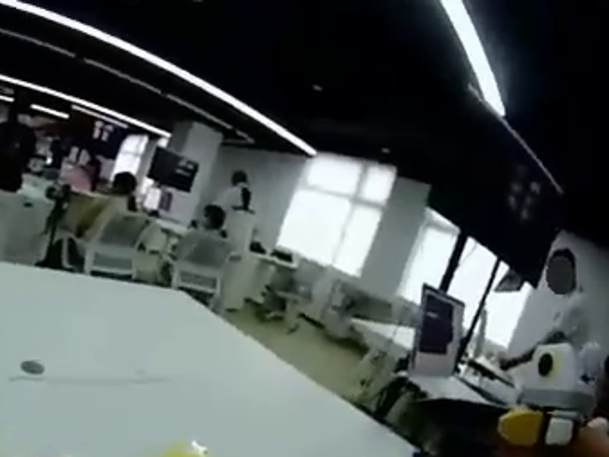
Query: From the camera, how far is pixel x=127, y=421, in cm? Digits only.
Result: 43.7
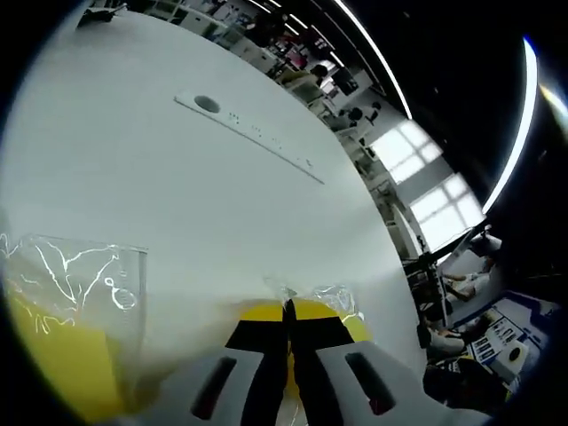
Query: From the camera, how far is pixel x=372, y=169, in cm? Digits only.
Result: 441.8
